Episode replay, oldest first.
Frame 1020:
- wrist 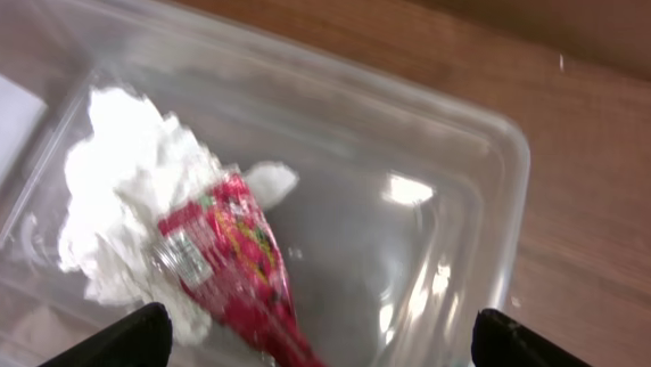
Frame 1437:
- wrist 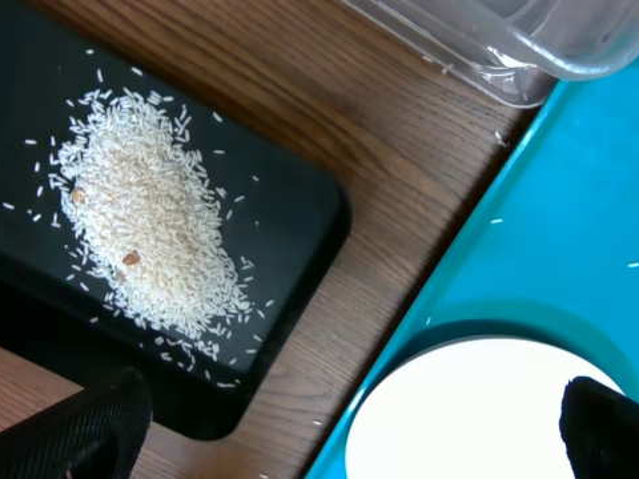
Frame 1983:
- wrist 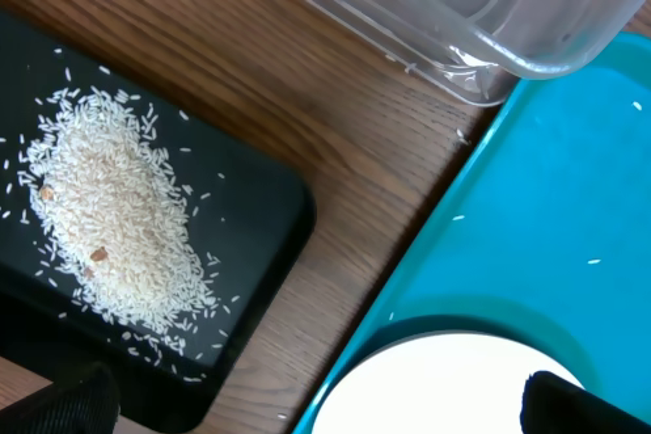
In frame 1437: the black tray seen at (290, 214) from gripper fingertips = 7.0 inches
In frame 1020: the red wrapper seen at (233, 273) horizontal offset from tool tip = left by 2.0 inches
